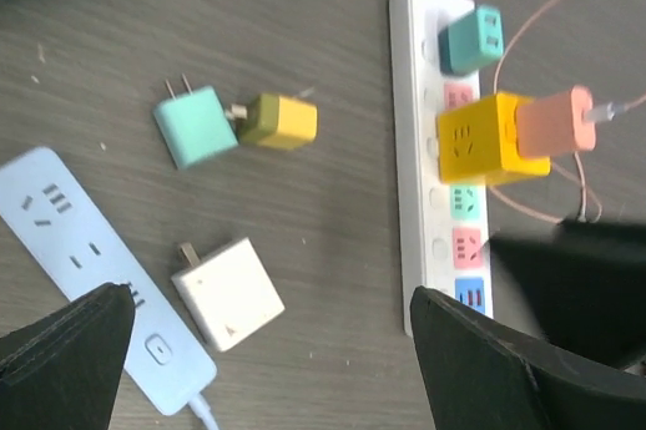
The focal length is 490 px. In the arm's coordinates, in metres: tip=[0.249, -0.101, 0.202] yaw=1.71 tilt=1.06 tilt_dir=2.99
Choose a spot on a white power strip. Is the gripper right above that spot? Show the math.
White power strip: pixel (35, 192)
Spot straight below the gripper: (150, 297)
Offset right in the picture ~ -0.065 m
Offset up in the picture ~ 0.059 m
Picture right, in the arm's axes = (cos(yaw), sin(yaw)) = (cos(1.71), sin(1.71)) = (-0.139, 0.990)
Picture up, in the arm's axes = (-sin(yaw), cos(yaw)) = (-0.990, -0.139)
Move = offset right * picture right + offset up * picture up = -0.065 * (-0.139, 0.990) + 0.059 * (-0.990, -0.139) = (-0.049, -0.073) m
Goal = tip + move = (0.249, -0.101) + (-0.049, -0.073) = (0.200, -0.174) m
Length of the move = sqrt((-0.049)**2 + (-0.073)**2) = 0.088 m
Lined up (within 0.02 m)? 0.088 >= 0.02, so no
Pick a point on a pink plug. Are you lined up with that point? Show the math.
Pink plug: pixel (553, 126)
Spot straight below the gripper: (150, 297)
Offset right in the picture ~ 0.250 m
Offset up in the picture ~ 0.115 m
Picture right, in the arm's axes = (cos(yaw), sin(yaw)) = (cos(1.71), sin(1.71)) = (-0.139, 0.990)
Picture up, in the arm's axes = (-sin(yaw), cos(yaw)) = (-0.990, -0.139)
Move = offset right * picture right + offset up * picture up = 0.250 * (-0.139, 0.990) + 0.115 * (-0.990, -0.139) = (-0.149, 0.232) m
Goal = tip + move = (0.249, -0.101) + (-0.149, 0.232) = (0.100, 0.131) m
Length of the move = sqrt((-0.149)**2 + 0.232**2) = 0.276 m
Lined up (within 0.02 m)? 0.276 >= 0.02, so no
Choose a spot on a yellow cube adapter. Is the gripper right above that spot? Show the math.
Yellow cube adapter: pixel (278, 122)
Spot straight below the gripper: (150, 297)
Offset right in the picture ~ 0.078 m
Offset up in the picture ~ 0.115 m
Picture right, in the arm's axes = (cos(yaw), sin(yaw)) = (cos(1.71), sin(1.71)) = (-0.139, 0.990)
Picture up, in the arm's axes = (-sin(yaw), cos(yaw)) = (-0.990, -0.139)
Move = offset right * picture right + offset up * picture up = 0.078 * (-0.139, 0.990) + 0.115 * (-0.990, -0.139) = (-0.125, 0.061) m
Goal = tip + move = (0.249, -0.101) + (-0.125, 0.061) = (0.124, -0.040) m
Length of the move = sqrt((-0.125)**2 + 0.061**2) = 0.139 m
Lined up (within 0.02 m)? 0.139 >= 0.02, so no
